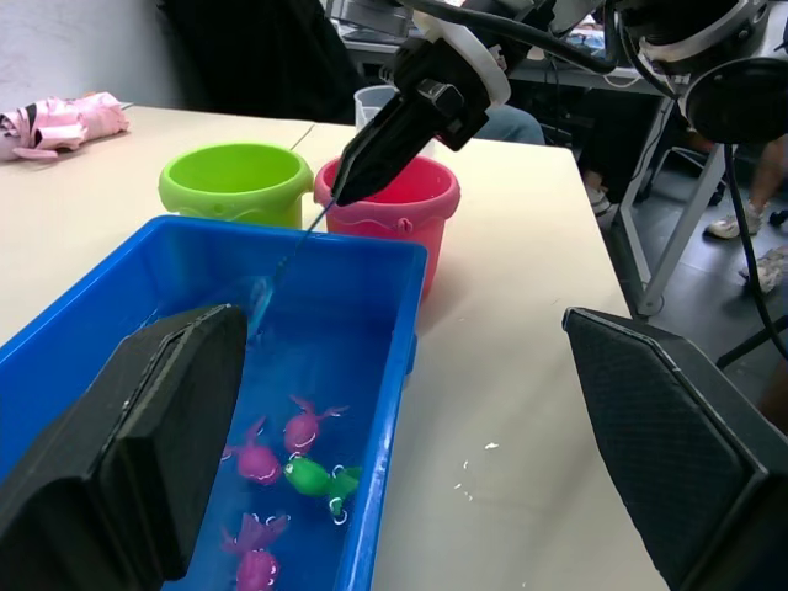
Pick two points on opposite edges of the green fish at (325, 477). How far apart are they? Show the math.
Actual size ≈ 3.3 cm
Endpoints: (296, 457), (350, 494)
Apparent size = √((350 − 296)² + (494 − 457)²) = 65 px
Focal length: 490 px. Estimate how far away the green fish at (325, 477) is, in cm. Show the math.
Depth = focal length × actual size ÷ apparent size = 490 × 3.3 ÷ 65 = 24.9 cm
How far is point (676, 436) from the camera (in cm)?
6.6
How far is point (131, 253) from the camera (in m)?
0.30
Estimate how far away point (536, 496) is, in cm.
26.6
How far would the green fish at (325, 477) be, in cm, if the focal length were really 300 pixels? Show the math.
Depth = focal length × actual size ÷ apparent size = 300 × 3.3 ÷ 65 = 15.2 cm
